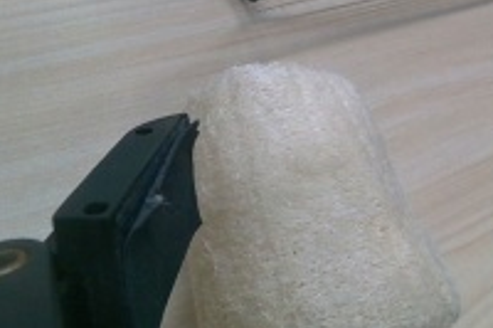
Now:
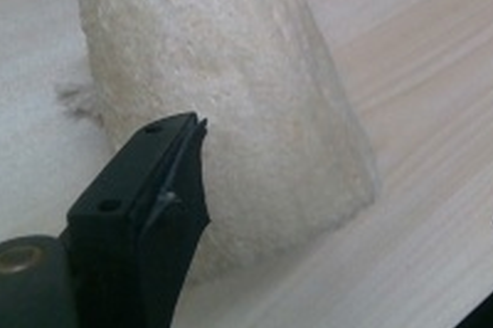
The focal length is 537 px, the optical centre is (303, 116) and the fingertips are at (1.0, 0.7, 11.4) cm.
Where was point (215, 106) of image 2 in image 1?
[310, 205]
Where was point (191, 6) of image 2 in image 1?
[291, 118]
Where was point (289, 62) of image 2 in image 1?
[376, 175]
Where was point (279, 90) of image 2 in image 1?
[368, 195]
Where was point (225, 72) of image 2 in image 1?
[319, 177]
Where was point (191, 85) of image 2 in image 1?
[287, 184]
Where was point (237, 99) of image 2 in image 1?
[330, 201]
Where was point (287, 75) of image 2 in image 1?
[374, 184]
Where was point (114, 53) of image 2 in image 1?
[217, 154]
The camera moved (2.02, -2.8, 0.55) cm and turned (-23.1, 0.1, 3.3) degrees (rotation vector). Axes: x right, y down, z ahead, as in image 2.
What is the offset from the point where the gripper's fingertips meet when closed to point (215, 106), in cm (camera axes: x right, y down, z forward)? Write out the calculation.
In image 1: (310, 205)
Lens distortion: small
With the camera's turn undone = (310, 205) rotated by (23.1, -0.1, -3.3) degrees = (308, -15)
Parallax in y = -15 - 106 = -121 px
Pixels from centre = -15 - 116 = -131 px
Depth = (focal length × move down - pixels from centre × move ahead) / parallax = (537 × (-2.8) - (-131) × 0.55) / (-121) = (-1503.6 - (-72.05)) / (-121) = -1431.55 / (-121) = 11.8 cm
Right of the camera = (x - centre x) × depth / focal length = (215 - 303) × 11.8 / 537 = -1.9 cm
Down from the camera = (y - centre y) × depth / focal length = (106 - 116) × 11.8 / 537 = -0.2 cm
From the fingertips = (right, down, depth) - fingertips = (-1.9, -0.2, 11.8) - (1.0, 0.7, 11.4) = (-2.9, -0.9, 0.4) cm
Would closing now pinch that exact spot? maybe
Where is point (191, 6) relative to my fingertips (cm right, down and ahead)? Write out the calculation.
In image 1: (291, 118)
Lens distortion: small
With the camera's turn undone = (291, 118) rotated by (23.1, -0.1, -3.3) degrees = (282, -110)
Parallax in y = -110 - 6 = -116 px
Pixels from centre = -110 - 116 = -226 px
Depth = (focal length × move down - pixels from centre × move ahead) / parallax = (537 × (-2.8) - (-226) × 0.55) / (-116) = (-1503.6 - (-124.3)) / (-116) = -1379.3 / (-116) = 11.9 cm
Right of the camera = (x - centre x) × depth / focal length = (191 - 303) × 11.9 / 537 = -2.5 cm
Down from the camera = (y - centre y) × depth / focal length = (6 - 116) × 11.9 / 537 = -2.4 cm
From the fingertips = (right, down, depth) - fingertips = (-2.5, -2.4, 11.9) - (1.0, 0.7, 11.4) = (-3.5, -3.1, 0.5) cm
Would closing now pinch that exact spot? no
